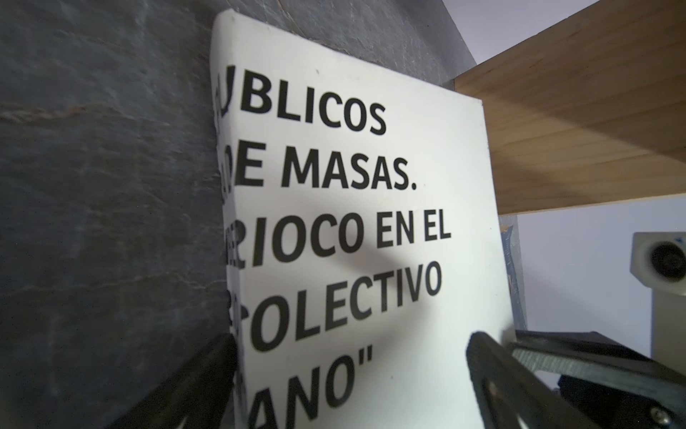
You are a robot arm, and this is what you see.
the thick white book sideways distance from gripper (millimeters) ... right 9
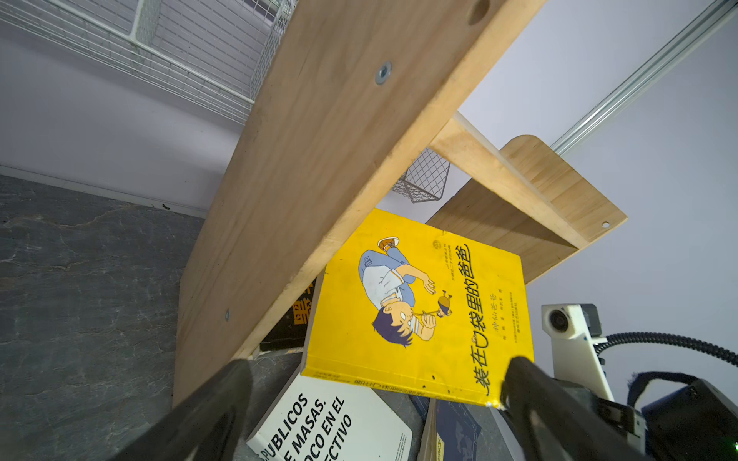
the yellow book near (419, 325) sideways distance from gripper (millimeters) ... right 41
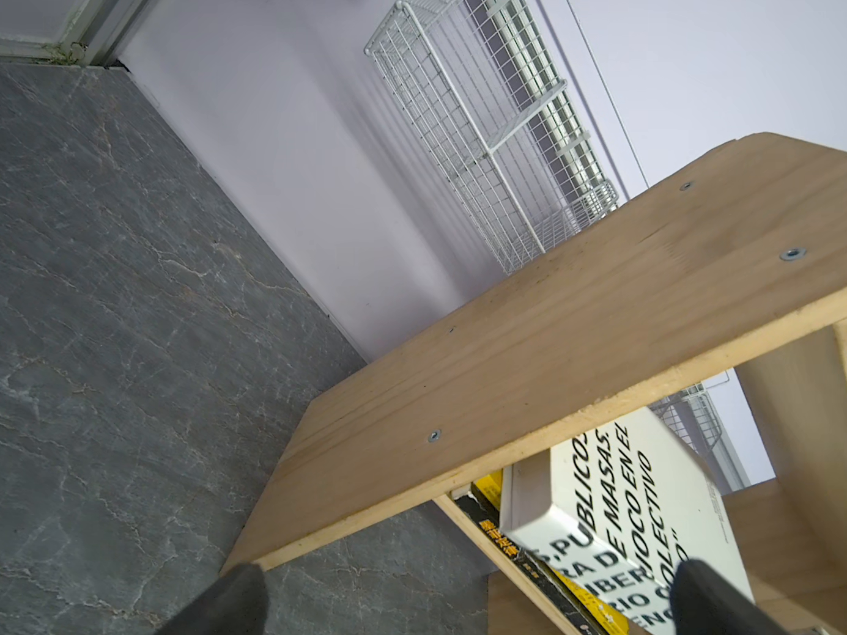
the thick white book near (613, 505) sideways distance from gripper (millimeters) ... right 93
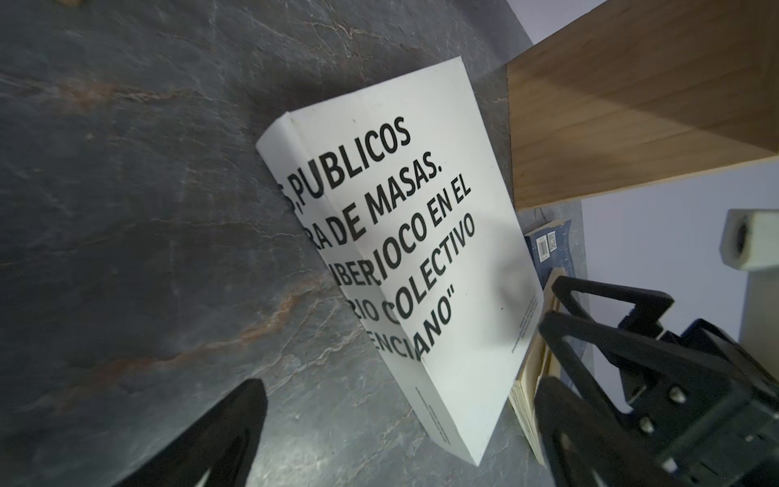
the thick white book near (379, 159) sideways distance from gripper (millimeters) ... left 6
